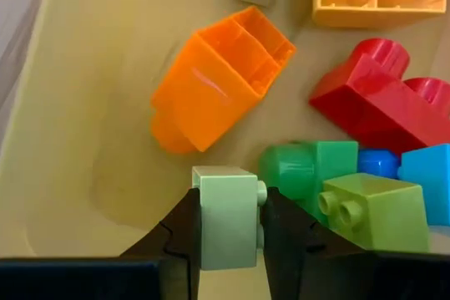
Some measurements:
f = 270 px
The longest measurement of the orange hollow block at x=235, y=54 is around 78 mm.
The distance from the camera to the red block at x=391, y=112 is 119 mm.
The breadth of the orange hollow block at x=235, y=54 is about 31 mm.
